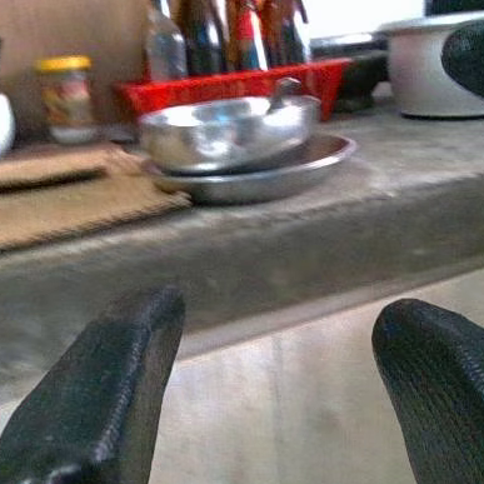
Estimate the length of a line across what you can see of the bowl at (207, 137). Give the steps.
Physical span ≈ 13.3 cm
Edges: (142, 145), (315, 126)
Apparent span = √((315 − 142)² + (145 − 126)²) = 174 px
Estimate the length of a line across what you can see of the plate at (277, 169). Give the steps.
Physical span ≈ 14.2 cm
Edges: (161, 188), (344, 159)
Apparent span = √((344 − 161)² + (188 − 159)²) = 185 px
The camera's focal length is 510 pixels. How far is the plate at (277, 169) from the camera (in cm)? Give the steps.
Depth = focal length × physical span ÷ apparent span = 510 × 14.2 ÷ 185 = 39.1 cm
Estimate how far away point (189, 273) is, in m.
0.344
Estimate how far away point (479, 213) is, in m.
0.422
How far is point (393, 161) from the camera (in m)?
0.474
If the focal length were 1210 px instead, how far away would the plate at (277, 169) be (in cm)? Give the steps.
Depth = focal length × physical span ÷ apparent span = 1210 × 14.2 ÷ 185 = 92.9 cm
